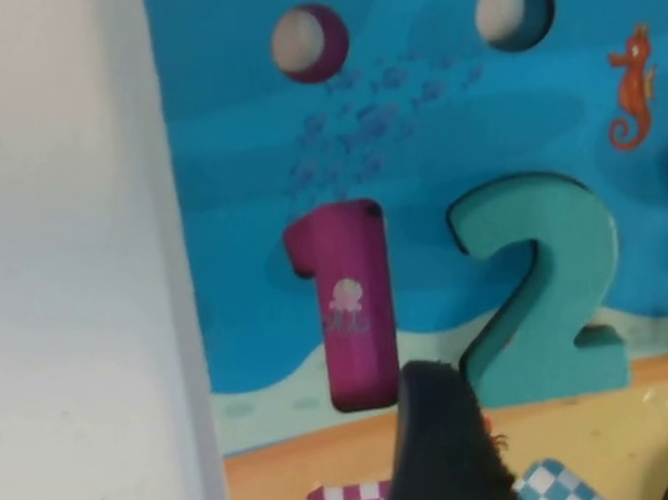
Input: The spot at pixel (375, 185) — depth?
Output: Looks like 15.4 centimeters.
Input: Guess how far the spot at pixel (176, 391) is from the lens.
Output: Looks like 16.8 centimeters.
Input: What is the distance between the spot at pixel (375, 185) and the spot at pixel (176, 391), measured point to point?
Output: It comes to 5.4 centimeters.
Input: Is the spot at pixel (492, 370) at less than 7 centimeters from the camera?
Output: Nope.
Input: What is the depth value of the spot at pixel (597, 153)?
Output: The spot at pixel (597, 153) sits about 15.5 centimeters away.
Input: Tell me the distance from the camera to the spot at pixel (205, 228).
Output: Looks like 15.5 centimeters.
